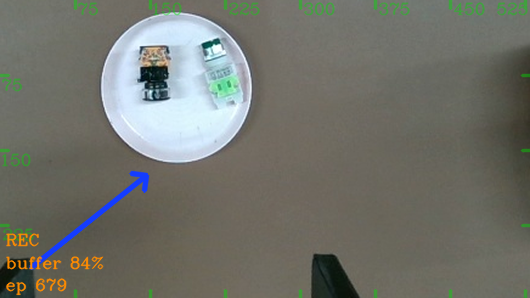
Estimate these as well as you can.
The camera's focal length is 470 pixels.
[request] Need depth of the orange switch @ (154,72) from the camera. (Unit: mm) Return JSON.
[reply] {"result_mm": 571}
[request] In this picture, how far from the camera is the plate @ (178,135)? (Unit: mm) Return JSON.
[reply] {"result_mm": 596}
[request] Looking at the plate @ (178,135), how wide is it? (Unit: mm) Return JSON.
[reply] {"result_mm": 186}
